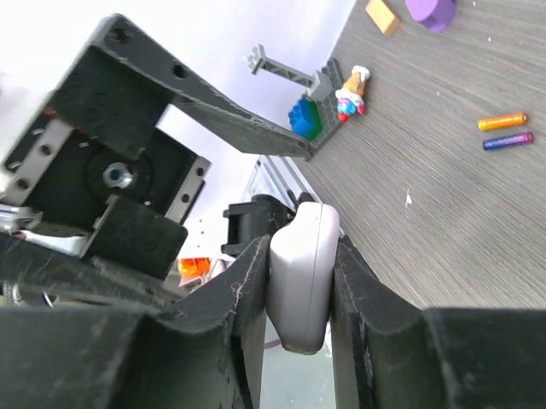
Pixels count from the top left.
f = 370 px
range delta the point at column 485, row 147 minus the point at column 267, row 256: 21.2 centimeters
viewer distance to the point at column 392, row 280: 42.3 centimeters
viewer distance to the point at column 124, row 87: 20.4 centimeters
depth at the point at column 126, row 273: 19.0 centimeters
